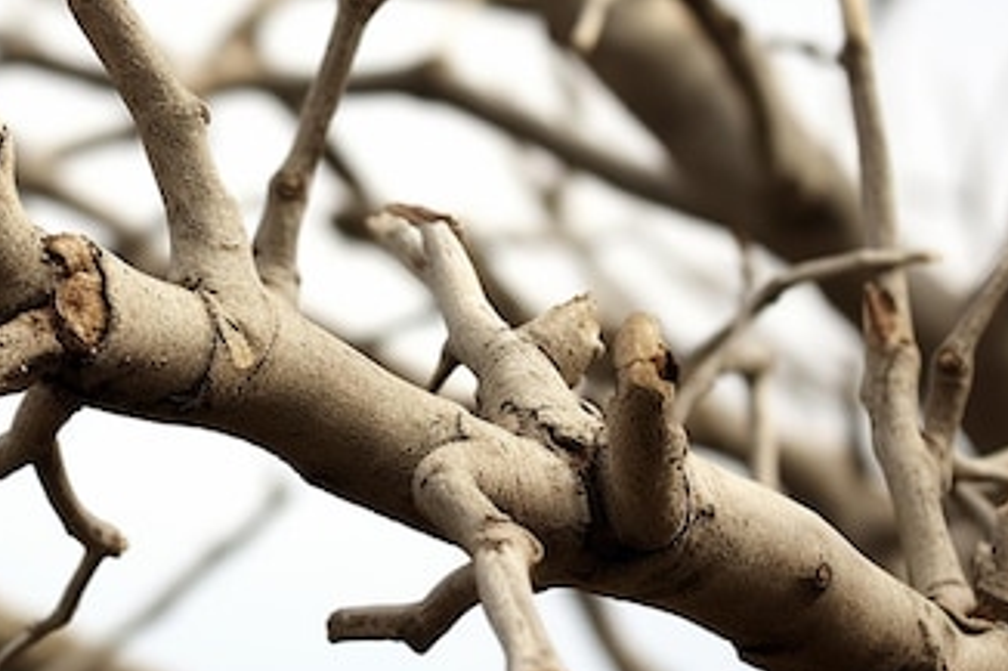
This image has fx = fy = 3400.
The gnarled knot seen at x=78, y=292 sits seventy-five centimetres from the camera.
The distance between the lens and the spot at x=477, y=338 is eighty-six centimetres.
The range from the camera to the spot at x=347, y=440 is eighty-one centimetres.
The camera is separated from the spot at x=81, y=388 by seventy-six centimetres.
